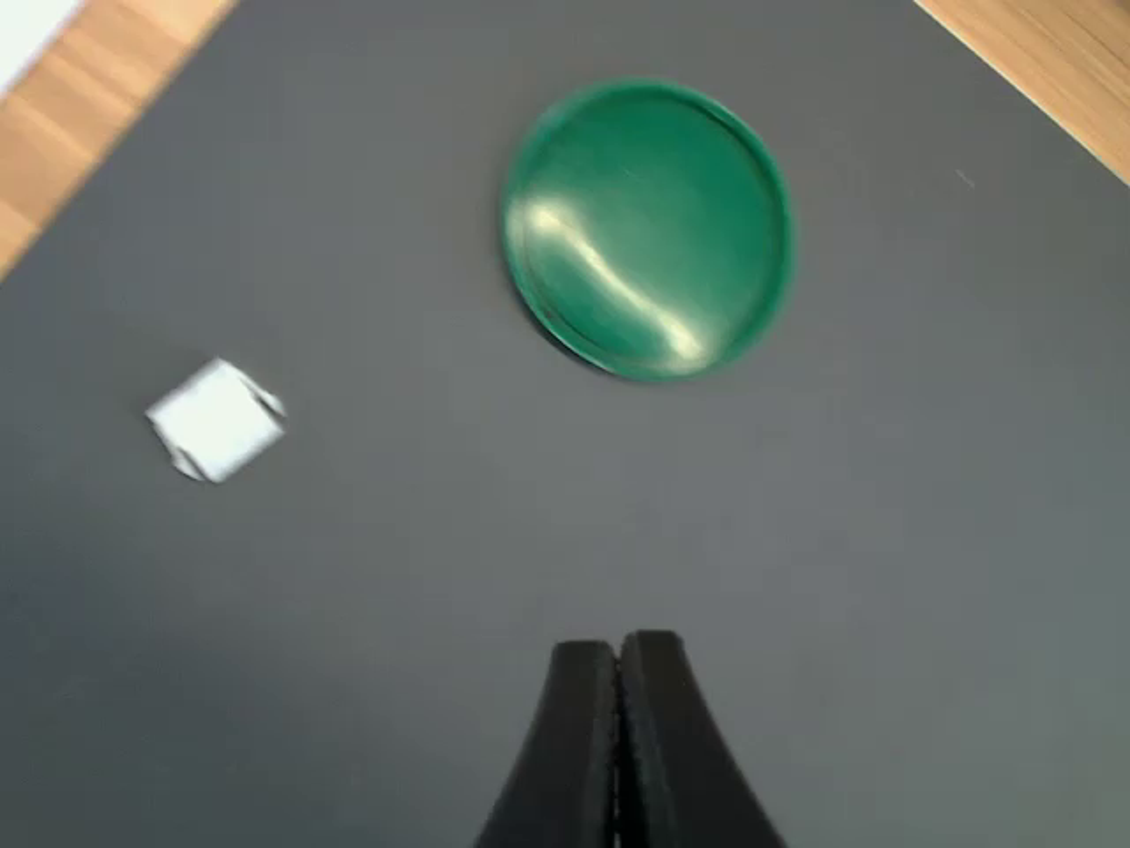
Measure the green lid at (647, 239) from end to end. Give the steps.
Actual size ≈ 8.7 cm
Edge pixels: (647, 82), (647, 378)
Size in the image = 378 - 82 = 296 px
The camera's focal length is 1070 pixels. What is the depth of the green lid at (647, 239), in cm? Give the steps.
Distance = focal length × actual size / size in the image = 1070 × 8.7 / 296 = 31.4 cm
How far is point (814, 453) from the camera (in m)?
0.328
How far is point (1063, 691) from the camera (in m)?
0.336
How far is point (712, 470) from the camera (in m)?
0.322
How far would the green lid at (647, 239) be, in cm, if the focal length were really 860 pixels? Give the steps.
Distance = focal length × actual size / size in the image = 860 × 8.7 / 296 = 25.3 cm
